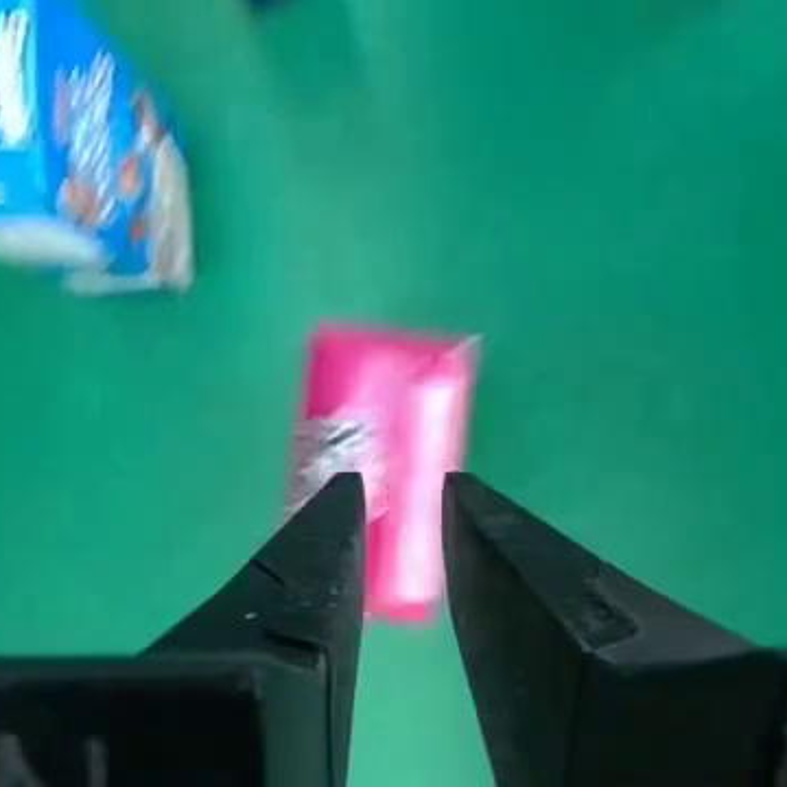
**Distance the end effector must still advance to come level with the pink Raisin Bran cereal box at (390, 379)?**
72 millimeters

